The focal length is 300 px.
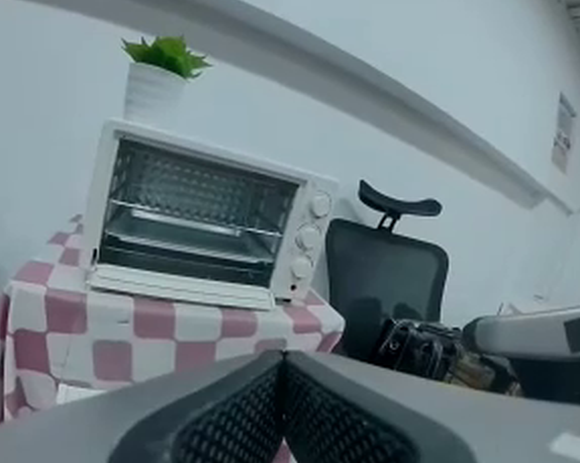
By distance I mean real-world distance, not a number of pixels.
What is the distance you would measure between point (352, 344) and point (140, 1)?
1315 millimetres

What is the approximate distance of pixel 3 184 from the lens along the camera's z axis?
0.734m

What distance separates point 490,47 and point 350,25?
919 millimetres

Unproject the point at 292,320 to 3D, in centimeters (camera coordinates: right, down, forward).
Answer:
(0.4, 16.6, 55.8)

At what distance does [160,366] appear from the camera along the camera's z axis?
18.30 inches

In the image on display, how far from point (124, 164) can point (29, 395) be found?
1.451 ft

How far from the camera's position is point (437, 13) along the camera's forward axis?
107.3 cm

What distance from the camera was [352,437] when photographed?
71 millimetres

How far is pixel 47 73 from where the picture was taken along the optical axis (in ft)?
2.348

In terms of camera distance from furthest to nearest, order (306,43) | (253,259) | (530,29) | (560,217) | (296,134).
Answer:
(560,217)
(530,29)
(296,134)
(306,43)
(253,259)

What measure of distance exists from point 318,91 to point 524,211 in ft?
6.124

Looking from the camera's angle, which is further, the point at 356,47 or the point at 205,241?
the point at 356,47

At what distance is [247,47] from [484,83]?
1175 millimetres

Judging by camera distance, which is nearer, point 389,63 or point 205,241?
point 205,241

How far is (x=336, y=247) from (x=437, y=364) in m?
0.531

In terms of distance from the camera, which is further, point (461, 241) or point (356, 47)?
point (461, 241)

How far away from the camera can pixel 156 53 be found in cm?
42.6

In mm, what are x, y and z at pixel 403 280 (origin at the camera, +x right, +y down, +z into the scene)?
(428, 186, 1120)

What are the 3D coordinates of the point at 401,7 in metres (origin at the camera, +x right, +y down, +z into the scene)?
(0.451, -0.882, 0.994)

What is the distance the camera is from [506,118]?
141.7cm

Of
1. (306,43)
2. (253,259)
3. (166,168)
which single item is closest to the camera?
(253,259)

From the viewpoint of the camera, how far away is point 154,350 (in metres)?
0.455

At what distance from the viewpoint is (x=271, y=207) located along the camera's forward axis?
648 millimetres
